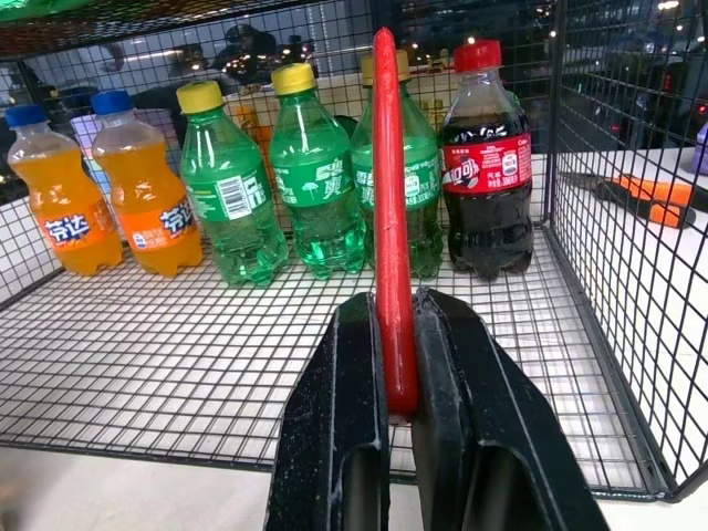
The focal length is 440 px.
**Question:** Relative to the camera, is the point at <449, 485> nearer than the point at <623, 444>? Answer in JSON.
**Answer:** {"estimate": true}

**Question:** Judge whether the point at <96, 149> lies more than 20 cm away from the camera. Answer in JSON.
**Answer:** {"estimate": true}

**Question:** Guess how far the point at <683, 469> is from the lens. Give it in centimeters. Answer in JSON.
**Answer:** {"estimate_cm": 16}

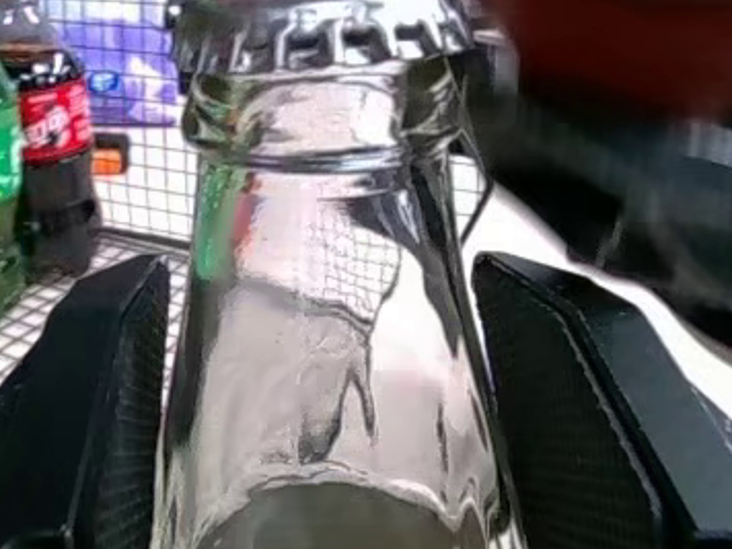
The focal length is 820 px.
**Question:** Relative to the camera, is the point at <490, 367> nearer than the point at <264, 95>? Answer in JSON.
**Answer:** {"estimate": false}

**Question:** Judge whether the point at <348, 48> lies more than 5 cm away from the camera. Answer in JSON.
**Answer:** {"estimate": true}

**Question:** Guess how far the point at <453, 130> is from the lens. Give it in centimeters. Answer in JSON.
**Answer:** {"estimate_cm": 8}

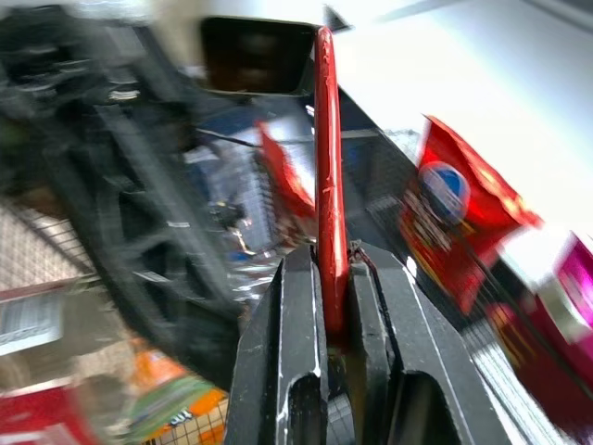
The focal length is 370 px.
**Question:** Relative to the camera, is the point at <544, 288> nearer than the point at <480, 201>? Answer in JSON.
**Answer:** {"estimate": true}

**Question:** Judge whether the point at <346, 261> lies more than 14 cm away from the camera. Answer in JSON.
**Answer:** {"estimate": false}

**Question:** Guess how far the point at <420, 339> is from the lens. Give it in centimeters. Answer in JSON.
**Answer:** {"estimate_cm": 6}

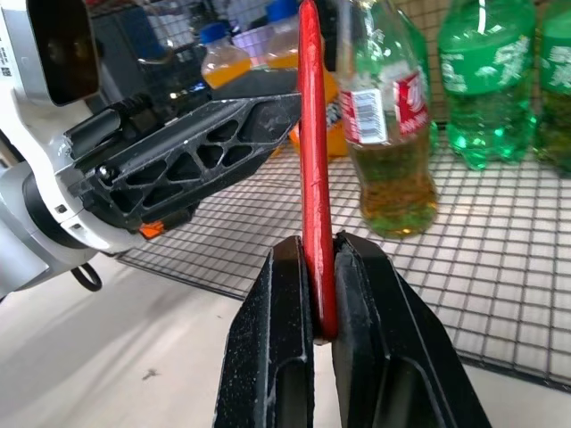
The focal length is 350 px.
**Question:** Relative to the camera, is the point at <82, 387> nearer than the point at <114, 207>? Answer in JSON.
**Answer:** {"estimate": false}

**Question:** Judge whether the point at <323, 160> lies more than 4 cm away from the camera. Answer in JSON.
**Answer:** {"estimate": true}

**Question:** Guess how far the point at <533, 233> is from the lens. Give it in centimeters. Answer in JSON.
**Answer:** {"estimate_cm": 22}

